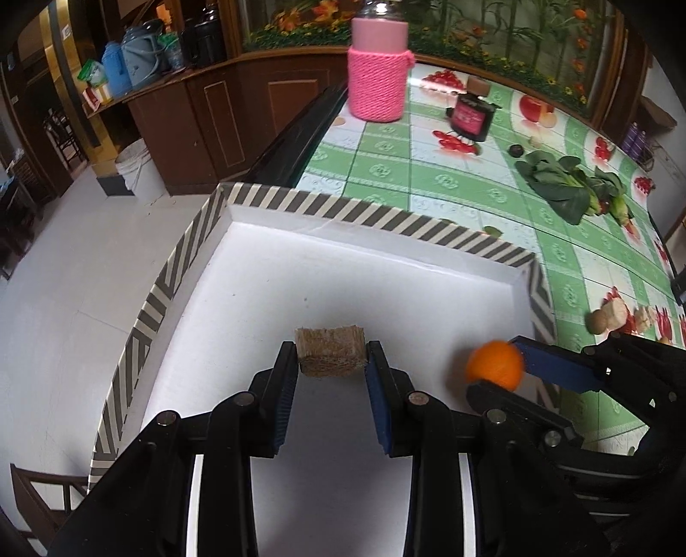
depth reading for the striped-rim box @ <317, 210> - 16.2 centimetres
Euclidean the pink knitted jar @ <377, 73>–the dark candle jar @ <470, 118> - 13.4 centimetres
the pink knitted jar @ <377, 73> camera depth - 23.7 centimetres
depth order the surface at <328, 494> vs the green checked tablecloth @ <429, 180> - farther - the green checked tablecloth @ <429, 180>
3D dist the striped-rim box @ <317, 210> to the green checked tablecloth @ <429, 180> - 13.7 centimetres
